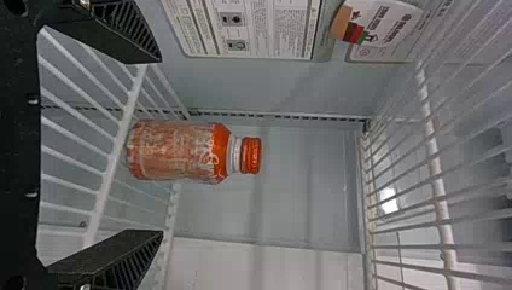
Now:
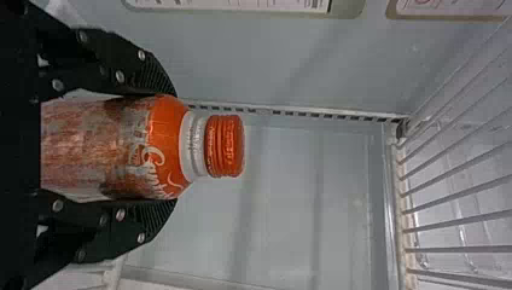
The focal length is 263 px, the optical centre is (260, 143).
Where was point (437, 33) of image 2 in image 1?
[376, 69]
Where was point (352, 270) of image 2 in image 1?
[333, 225]
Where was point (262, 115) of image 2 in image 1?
[268, 119]
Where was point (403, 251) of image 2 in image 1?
[367, 208]
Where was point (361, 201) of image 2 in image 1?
[340, 178]
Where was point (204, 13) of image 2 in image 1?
[233, 60]
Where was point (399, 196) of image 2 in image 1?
[364, 172]
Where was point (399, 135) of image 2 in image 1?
[364, 130]
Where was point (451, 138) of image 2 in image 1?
[388, 132]
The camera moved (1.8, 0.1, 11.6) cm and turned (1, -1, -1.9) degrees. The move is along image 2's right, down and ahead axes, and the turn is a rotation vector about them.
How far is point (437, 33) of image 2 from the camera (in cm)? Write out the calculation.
Same point in image 1: (376, 69)
Lens distortion: small
Without the rotation = (376, 69) rotated by (-1, 1, 1.9) degrees = (383, 77)
Disparity in x = 383 - 437 = -54 px
Pixels from centre = 383 - 260 = 123 px
Depth = (focal length * move right - pixels from centre * move ahead) / disparity = (263 * 1.8 - 123 * 11.6) / (-54) = (473.4 - 1426.8) / (-54) = -953.4 / (-54) = 17.7 cm
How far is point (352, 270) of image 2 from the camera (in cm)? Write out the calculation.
Same point in image 1: (333, 225)
Lens distortion: small
Without the rotation = (333, 225) rotated by (-1, 1, 1.9) degrees = (336, 233)
Disparity in y = 233 - 270 = -37 px
Pixels from centre = 233 - 143 = 90 px
Depth = (focal length * move down - pixels from centre * move ahead) / disparity = (263 * 0.1 - 90 * 11.6) / (-37) = (26.3 - 1044) / (-37) = -1017.7 / (-37) = 27.5 cm
